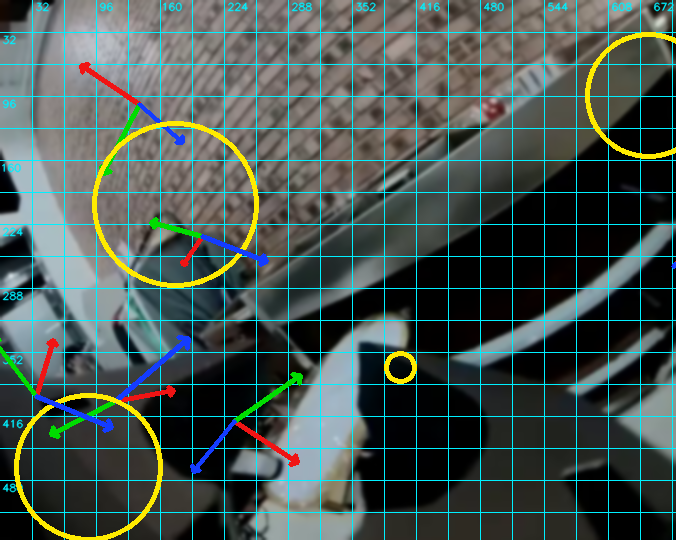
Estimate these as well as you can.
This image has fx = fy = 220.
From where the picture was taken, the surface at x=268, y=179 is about 75.9 centimetres away.
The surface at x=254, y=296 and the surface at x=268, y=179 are 58.5 centimetres apart.
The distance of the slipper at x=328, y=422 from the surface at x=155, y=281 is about 82.3 centimetres.
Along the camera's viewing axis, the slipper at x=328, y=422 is 19.1 centimetres out.
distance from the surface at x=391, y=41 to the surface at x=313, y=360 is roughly 86.4 centimetres
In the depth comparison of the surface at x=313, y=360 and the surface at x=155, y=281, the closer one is the surface at x=313, y=360.
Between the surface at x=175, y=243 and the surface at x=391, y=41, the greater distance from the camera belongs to the surface at x=175, y=243.
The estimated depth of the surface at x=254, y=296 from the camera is 33.9 centimetres.
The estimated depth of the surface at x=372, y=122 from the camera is 58.9 centimetres.
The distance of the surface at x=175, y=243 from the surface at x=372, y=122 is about 88.2 centimetres.
